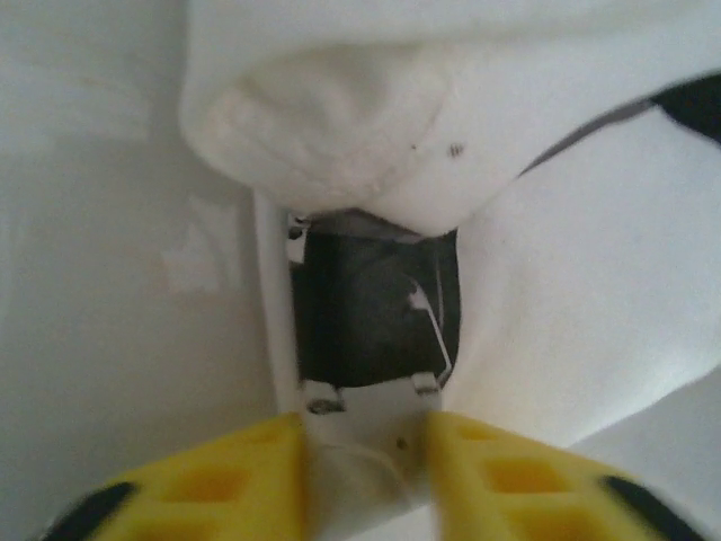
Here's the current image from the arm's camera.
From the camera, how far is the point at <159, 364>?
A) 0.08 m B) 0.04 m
A) 0.08 m
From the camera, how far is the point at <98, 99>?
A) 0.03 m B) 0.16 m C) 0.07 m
C) 0.07 m
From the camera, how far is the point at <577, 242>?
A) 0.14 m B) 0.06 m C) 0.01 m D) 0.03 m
A) 0.14 m
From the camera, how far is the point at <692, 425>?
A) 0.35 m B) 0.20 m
B) 0.20 m
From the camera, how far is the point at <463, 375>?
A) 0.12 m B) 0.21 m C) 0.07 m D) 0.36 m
A) 0.12 m
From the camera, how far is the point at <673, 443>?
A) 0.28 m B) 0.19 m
B) 0.19 m
